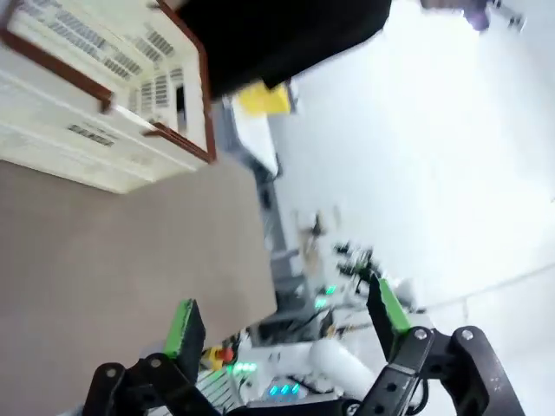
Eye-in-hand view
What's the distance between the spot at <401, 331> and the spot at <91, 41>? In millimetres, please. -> I'd say 609 millimetres.
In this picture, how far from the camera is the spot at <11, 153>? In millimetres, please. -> I'd say 293 millimetres.
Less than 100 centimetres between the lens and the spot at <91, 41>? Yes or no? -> Yes
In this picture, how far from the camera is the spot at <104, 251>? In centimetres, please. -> The spot at <104, 251> sits about 47 centimetres away.
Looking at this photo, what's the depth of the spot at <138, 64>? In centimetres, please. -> Close to 53 centimetres.
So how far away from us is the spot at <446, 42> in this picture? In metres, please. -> 3.52 metres, roughly.
